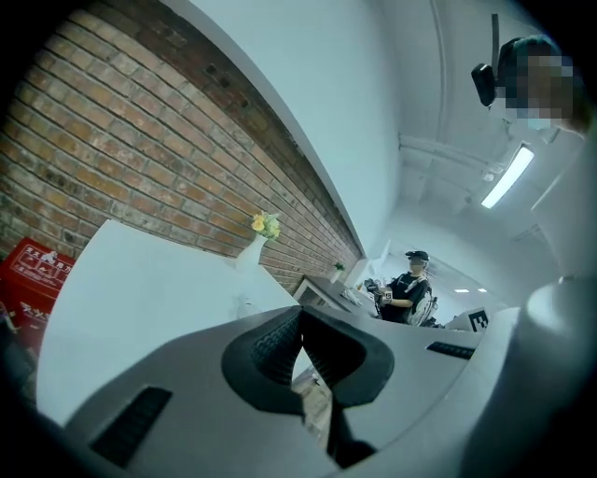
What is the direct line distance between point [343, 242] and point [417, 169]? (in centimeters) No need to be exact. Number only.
193
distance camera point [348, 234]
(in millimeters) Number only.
1713
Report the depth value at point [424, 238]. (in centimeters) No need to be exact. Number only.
231
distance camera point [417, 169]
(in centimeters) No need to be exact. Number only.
186
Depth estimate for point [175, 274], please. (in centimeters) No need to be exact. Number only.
33
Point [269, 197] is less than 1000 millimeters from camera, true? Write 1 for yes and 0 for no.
1
